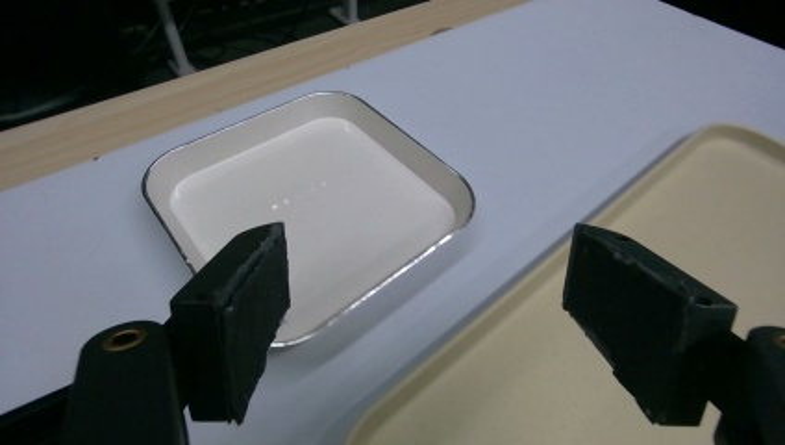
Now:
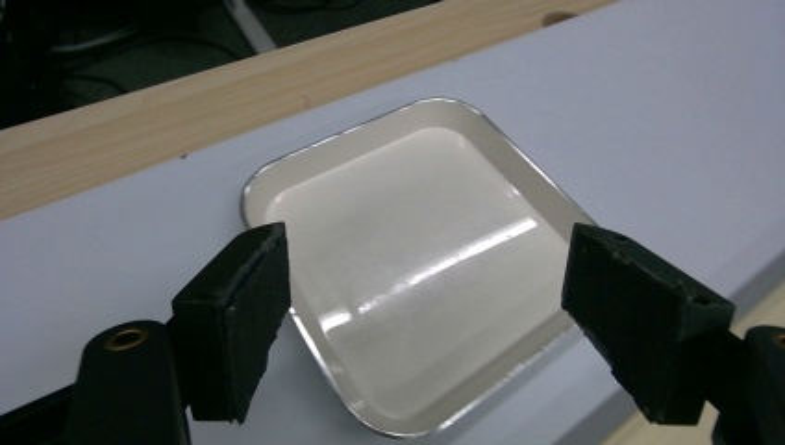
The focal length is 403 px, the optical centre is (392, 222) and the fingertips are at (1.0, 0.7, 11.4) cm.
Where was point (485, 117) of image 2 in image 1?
[365, 102]
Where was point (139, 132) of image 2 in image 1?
[57, 147]
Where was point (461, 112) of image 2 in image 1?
[347, 101]
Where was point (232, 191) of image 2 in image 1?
[137, 183]
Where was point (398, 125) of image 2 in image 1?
[292, 115]
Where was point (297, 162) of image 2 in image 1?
[196, 150]
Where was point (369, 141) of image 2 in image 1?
[264, 131]
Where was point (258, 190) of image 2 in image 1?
[159, 176]
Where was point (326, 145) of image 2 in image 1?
[223, 134]
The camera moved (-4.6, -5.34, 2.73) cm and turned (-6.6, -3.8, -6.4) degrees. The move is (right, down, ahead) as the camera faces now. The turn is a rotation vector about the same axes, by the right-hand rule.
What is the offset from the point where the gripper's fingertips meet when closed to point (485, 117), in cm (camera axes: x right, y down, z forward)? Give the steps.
In image 1: (365, 102)
Lens distortion: small
With the camera's turn undone = (365, 102) rotated by (6.6, 3.8, 6.4) degrees = (408, 49)
Shift in x = 408 - 485 = -77 px
Pixels from centre = 408 - 392 = 16 px
Depth = (focal length * move right - pixels from centre * move ahead) / shift = (403 * (-4.6) - 16 * 2.73) / (-77) = (-1853.8 - 43.68) / (-77) = -1897.48 / (-77) = 24.6 cm
Right of the camera = (x - centre x) * depth / focal length = (485 - 392) * 24.6 / 403 = 5.7 cm
Down from the camera = (y - centre y) * depth / focal length = (117 - 222) * 24.6 / 403 = -6.4 cm
From the fingertips = (right, down, depth) - fingertips = (5.7, -6.4, 24.6) - (1.0, 0.7, 11.4) = (4.7, -7.1, 13.2) cm
Between the fingers? no
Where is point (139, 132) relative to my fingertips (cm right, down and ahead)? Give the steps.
In image 1: (57, 147)
Lens distortion: small
With the camera's turn undone = (57, 147) rotated by (6.6, 3.8, 6.4) degrees = (102, 68)
Shift in y = 68 - 132 = -64 px
Pixels from centre = 68 - 222 = -154 px
Depth = (focal length * move down - pixels from centre * move ahead) / shift = (403 * (-5.34) - (-154) * 2.73) / (-64) = (-2152.02 - (-420.42)) / (-64) = -1731.6 / (-64) = 27.1 cm
Right of the camera ≈ -17.2 cm
Down from the camera ≈ -6.1 cm
From the fingertips = (right, down, depth) - fingertips = (-17.2, -6.1, 27.1) - (1.0, 0.7, 11.4) = (-18.2, -6.8, 15.7) cm
Between the fingers? no
